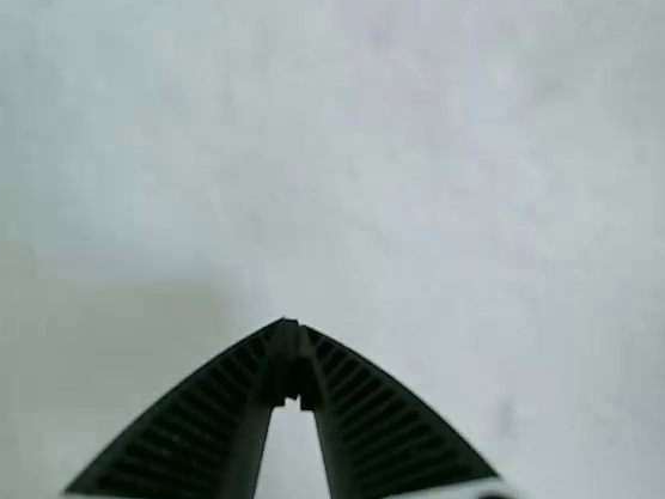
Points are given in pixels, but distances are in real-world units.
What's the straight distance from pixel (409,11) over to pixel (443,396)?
~11.1 cm
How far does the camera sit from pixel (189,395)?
~10.0 cm
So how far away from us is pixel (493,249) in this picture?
~15.5 cm
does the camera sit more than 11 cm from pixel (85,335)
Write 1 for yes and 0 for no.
1
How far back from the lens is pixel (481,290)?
~15.6 cm
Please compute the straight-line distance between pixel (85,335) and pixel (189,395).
~7.9 cm
